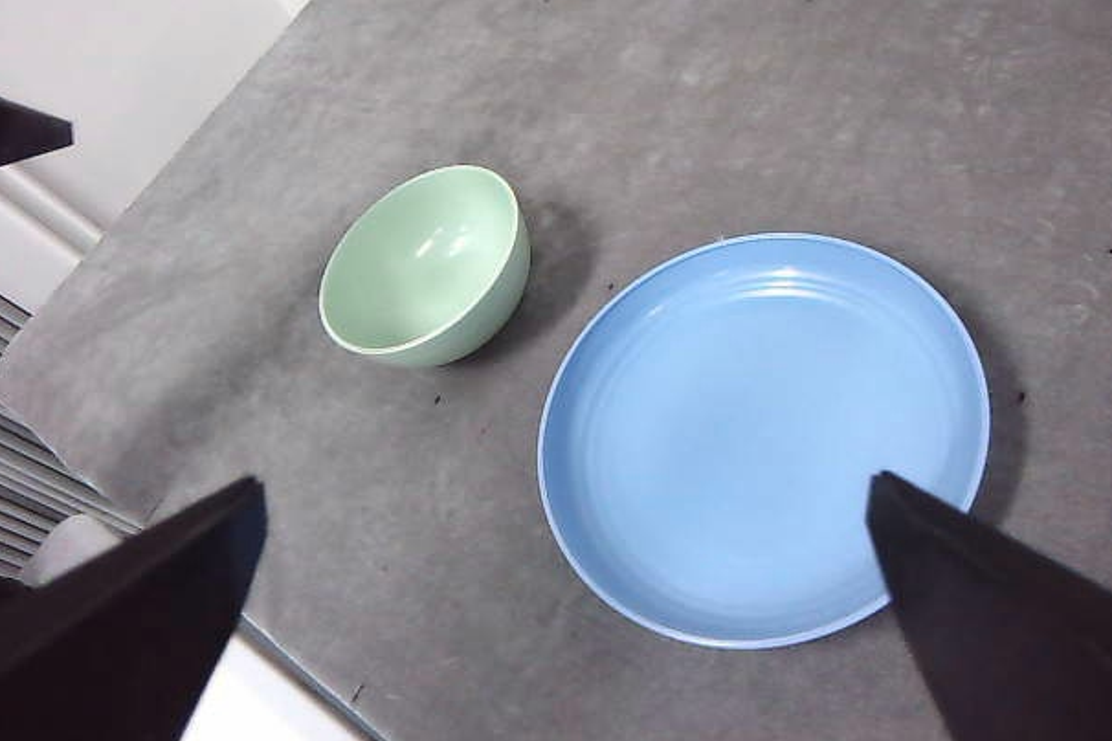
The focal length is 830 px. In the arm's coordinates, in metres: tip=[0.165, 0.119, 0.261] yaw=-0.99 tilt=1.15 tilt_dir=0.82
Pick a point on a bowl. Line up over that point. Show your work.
Bowl: at (424, 268)
Going straight down, the gripper lands: below the picture
Error right in the picture ≈ -0.217 m
Error up in the picture ≈ 0.320 m
Picture right, in the arm's axes = (cos(yaw), sin(yaw)) = (cos(-0.99), sin(-0.99)) = (0.549, -0.836)
Picture up, in the arm's axes = (-sin(yaw), cos(yaw)) = (0.836, 0.549)
Move = error right · picture right + error up · picture up = -0.217 · (0.549, -0.836) + 0.320 · (0.836, 0.549) = (0.148, 0.357) m
New position = tip + move = (0.165, 0.119) + (0.148, 0.357) = (0.313, 0.476) m
Length of the move = √(0.148² + 0.357²) = 0.386 m
Lined up to begin with (within 0.02 m)? 0.386 ≥ 0.02, so no
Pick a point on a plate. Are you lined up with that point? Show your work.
Plate: at (764, 433)
Going straight down, the gripper lands: below the picture
Error right in the picture ≈ -0.017 m
Error up in the picture ≈ 0.147 m
Picture right, in the arm's axes = (cos(yaw), sin(yaw)) = (cos(-0.99), sin(-0.99)) = (0.549, -0.836)
Picture up, in the arm's axes = (-sin(yaw), cos(yaw)) = (0.836, 0.549)
Move = error right · picture right + error up · picture up = -0.017 · (0.549, -0.836) + 0.147 · (0.836, 0.549) = (0.114, 0.095) m
New position = tip + move = (0.165, 0.119) + (0.114, 0.095) = (0.279, 0.214) m
Length of the move = √(0.114² + 0.095²) = 0.148 m
Lined up (within 0.02 m)? 0.148 ≥ 0.02, so no
